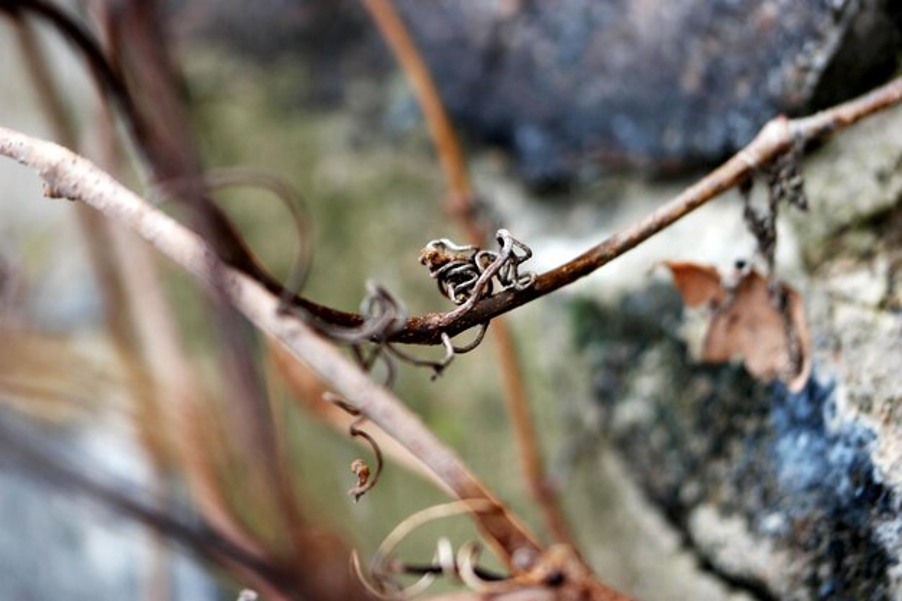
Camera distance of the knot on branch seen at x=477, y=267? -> The z-distance from the camera to the knot on branch seen at x=477, y=267 is 6.6 inches.
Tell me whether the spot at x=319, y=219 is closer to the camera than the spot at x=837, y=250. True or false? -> false
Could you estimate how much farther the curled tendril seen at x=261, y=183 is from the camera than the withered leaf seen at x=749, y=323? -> Depth-wise, the curled tendril seen at x=261, y=183 exceeds the withered leaf seen at x=749, y=323 by 1.3 inches.
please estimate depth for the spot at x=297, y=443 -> Judging by eye, the spot at x=297, y=443 is 11.5 inches from the camera.
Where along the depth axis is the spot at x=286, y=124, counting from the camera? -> The spot at x=286, y=124 sits 11.6 inches from the camera.
